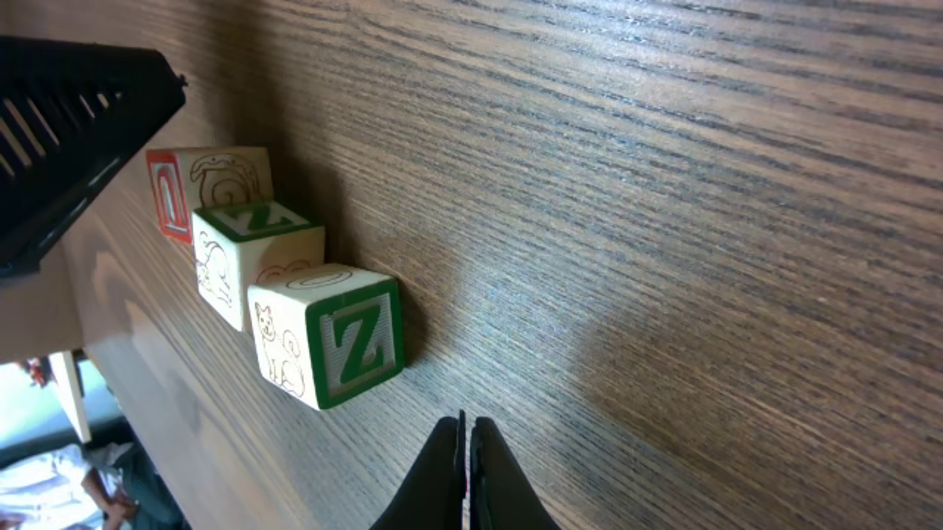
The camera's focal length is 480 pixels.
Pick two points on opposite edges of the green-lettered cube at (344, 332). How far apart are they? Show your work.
True size ≈ 4.1 cm
Edges: (257, 347), (401, 324)
Size in pixels = √((401 - 257)² + (347 - 324)²) = 146 px
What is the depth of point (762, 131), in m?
0.07
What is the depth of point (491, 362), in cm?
11.9
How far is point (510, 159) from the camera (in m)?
0.10
